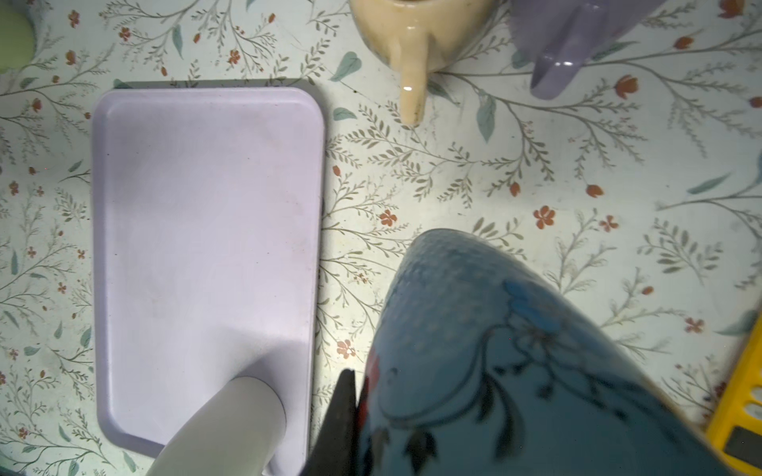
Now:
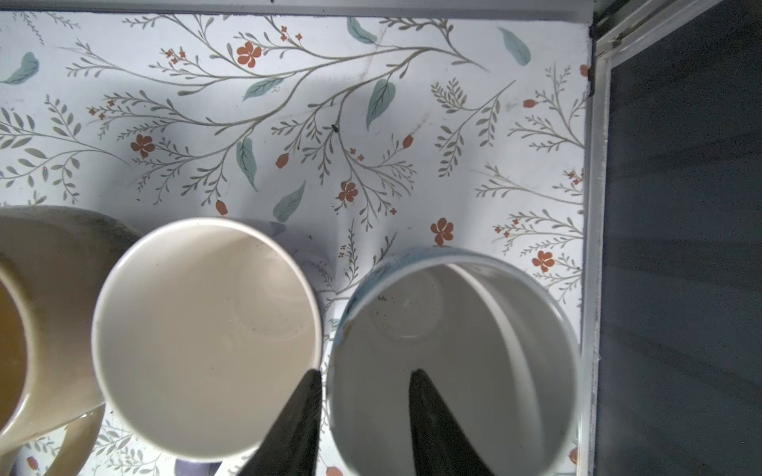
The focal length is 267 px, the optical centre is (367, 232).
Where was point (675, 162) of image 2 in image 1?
out of view
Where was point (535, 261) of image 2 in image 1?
out of view
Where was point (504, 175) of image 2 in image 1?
out of view
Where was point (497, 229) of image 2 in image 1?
out of view
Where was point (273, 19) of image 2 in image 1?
out of view
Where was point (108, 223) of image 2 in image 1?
out of view
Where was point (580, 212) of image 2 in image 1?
out of view
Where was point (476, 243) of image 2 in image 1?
out of view
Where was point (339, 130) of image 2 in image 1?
out of view
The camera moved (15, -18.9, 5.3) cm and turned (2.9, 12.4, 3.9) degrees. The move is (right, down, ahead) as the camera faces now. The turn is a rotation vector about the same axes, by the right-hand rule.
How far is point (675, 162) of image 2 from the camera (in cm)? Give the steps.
In image 1: out of view, so can't triangulate
Depth by eye ≈ 17.9 cm
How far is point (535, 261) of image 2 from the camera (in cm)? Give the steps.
In image 1: out of view, so can't triangulate
Depth by eye ≈ 18.6 cm
